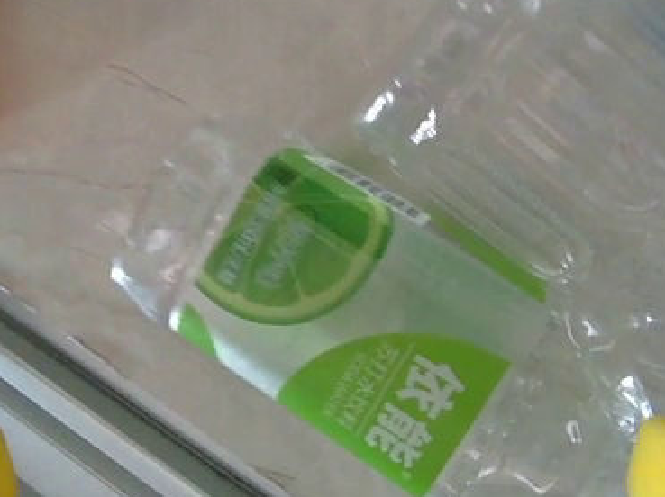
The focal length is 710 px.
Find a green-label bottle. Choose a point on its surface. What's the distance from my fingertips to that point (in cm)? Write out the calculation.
Where the fingertips would meet: at (318, 458), depth ≈ 9.3 cm
Green-label bottle: at (352, 334), depth ≈ 16.0 cm
Ahead = object depth − fingertip depth = 16.0 − 9.3 = 6.7 cm
Right of the fingertips ≈ 0.9 cm
Down from the fingertips ≈ -0.3 cm
Distance = √(ahead² + right² + down²) = √(6.7² + 0.9² + (-0.3)²) = 6.8 cm
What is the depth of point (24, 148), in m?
0.251
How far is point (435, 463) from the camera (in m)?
0.157
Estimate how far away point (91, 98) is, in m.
0.242
